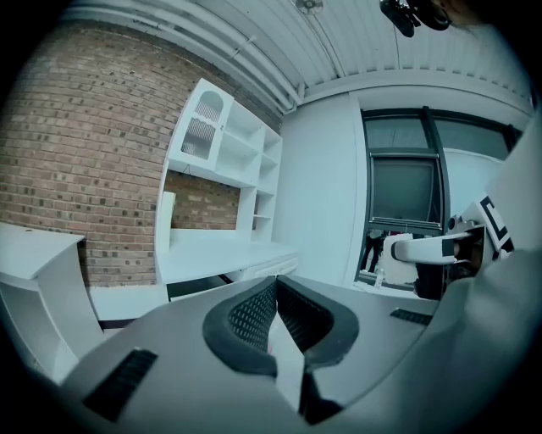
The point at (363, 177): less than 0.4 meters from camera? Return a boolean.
False
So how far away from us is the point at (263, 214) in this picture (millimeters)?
1373 millimeters
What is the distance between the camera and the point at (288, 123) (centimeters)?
165.7 centimeters
